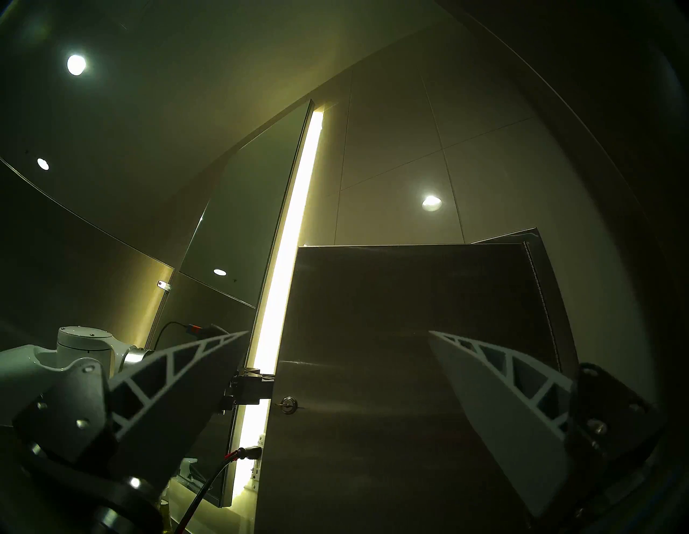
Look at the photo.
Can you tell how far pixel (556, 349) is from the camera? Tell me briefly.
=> Roughly 0.319 meters from the viewpoint.
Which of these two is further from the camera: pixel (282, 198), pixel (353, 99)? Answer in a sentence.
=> That's pixel (353, 99).
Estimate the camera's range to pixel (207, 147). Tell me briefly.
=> Maybe 1.616 meters.
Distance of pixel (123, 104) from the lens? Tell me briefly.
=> 1.278 meters or so.
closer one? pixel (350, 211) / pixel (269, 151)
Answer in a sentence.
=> The closer one is pixel (350, 211).
